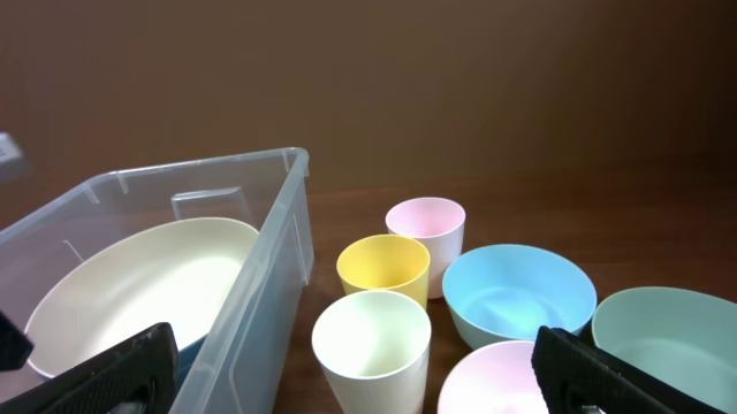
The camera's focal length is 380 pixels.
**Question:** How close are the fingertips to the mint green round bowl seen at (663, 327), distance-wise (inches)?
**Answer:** approximately 12.2 in

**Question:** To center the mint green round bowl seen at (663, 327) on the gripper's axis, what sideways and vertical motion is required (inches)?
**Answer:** 9.1 in right, 5.3 in down

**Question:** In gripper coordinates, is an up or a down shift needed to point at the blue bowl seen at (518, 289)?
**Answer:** down

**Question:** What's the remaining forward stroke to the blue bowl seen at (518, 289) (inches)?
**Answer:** approximately 8.8 in

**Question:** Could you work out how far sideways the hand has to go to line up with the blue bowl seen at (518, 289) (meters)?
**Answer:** 0.148 m right

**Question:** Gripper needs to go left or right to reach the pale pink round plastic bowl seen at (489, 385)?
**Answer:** right

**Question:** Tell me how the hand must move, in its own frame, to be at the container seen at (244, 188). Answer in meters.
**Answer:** 0.151 m left, 0.101 m down, 0.356 m forward

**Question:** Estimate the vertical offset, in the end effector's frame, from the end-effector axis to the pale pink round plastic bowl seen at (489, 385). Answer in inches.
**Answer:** 5.9 in down

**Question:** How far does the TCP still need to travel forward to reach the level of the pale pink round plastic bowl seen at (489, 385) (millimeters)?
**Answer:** approximately 111 mm

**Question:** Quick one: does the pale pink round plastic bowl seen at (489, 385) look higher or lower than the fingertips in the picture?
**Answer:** lower

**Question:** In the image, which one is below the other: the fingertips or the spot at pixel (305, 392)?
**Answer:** the spot at pixel (305, 392)

